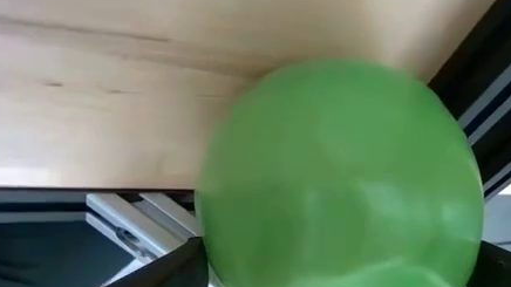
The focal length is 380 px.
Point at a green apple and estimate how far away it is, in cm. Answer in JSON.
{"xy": [336, 197], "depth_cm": 7.8}
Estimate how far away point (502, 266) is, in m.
0.089
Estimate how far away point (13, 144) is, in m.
0.104
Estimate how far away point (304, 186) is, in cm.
7.8
